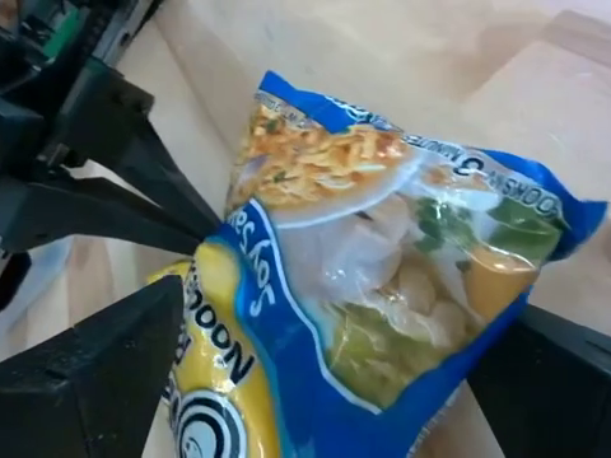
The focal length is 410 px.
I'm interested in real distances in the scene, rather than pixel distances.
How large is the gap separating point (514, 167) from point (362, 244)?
0.117ft

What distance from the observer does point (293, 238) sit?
0.106 m

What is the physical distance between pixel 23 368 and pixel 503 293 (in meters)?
0.083

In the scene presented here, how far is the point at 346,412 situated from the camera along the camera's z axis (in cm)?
9.1

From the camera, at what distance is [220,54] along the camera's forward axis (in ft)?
0.824

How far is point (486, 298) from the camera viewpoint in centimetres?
8.2

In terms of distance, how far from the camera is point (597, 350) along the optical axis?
6.9 cm

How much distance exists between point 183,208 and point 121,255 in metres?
0.087

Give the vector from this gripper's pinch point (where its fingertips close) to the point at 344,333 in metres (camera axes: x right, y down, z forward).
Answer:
(0.004, 0.006, -0.015)

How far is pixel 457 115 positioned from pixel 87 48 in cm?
13.3

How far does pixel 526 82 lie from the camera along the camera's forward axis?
0.133 meters

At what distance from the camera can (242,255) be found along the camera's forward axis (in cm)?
11.9

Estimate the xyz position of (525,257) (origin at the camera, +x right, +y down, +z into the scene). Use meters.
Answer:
(0.041, 0.005, 0.080)

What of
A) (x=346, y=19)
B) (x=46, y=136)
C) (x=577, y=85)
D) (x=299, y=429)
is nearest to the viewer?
(x=299, y=429)

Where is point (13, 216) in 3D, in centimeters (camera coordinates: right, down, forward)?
(-10.2, -0.4, 13.9)

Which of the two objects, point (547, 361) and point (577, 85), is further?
point (577, 85)

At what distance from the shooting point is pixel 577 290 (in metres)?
0.105

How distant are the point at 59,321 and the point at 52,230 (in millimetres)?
120

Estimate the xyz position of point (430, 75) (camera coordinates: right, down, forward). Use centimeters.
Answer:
(4.6, -5.6, 15.4)

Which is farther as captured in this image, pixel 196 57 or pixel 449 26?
pixel 196 57

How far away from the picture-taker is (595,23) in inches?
5.03

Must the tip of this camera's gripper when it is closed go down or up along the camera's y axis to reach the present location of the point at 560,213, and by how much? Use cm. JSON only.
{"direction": "up", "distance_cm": 2.1}

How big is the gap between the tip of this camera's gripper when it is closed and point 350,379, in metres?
0.024

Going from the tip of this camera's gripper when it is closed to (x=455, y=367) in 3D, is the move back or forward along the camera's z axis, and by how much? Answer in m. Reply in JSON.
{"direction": "back", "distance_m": 0.026}

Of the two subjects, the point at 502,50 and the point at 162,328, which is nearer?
the point at 162,328

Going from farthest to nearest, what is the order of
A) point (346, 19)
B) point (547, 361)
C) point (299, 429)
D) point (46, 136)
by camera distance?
point (346, 19) > point (46, 136) > point (299, 429) > point (547, 361)

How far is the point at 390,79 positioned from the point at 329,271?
0.326 feet
